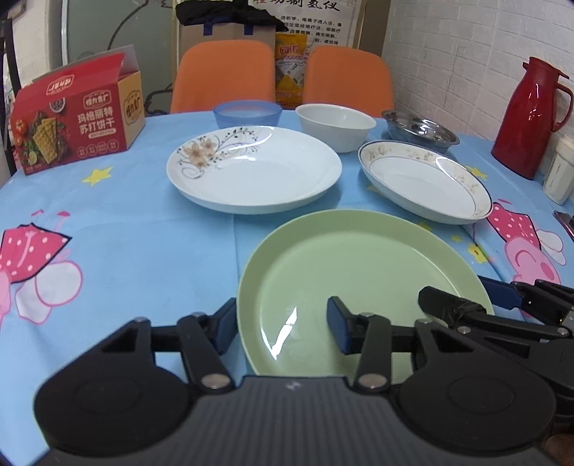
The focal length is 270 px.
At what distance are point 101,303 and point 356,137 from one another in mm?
330

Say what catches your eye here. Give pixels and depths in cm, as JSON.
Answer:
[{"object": "green plate", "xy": [362, 272], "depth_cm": 19.1}, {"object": "bench", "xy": [143, 229], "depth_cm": 20.7}]

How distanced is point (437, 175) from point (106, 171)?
17.59 inches

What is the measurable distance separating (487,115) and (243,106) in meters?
0.728

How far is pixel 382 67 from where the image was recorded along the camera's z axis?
2.787ft

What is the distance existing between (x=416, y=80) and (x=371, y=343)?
1.207 metres

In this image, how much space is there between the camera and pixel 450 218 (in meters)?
0.226

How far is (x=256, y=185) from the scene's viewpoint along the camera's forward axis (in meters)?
0.269

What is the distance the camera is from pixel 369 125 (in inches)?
13.76

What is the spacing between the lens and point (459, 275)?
180 mm

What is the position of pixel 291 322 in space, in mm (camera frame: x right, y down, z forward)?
(-3, 51, 159)

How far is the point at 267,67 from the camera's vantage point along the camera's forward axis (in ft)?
2.456

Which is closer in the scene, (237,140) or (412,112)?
(237,140)

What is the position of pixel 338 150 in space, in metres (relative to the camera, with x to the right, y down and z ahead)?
(0.056, -0.118, 0.342)

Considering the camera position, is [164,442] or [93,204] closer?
[164,442]

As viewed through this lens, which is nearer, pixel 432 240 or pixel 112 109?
pixel 432 240

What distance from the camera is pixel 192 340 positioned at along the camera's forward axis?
7.9 cm
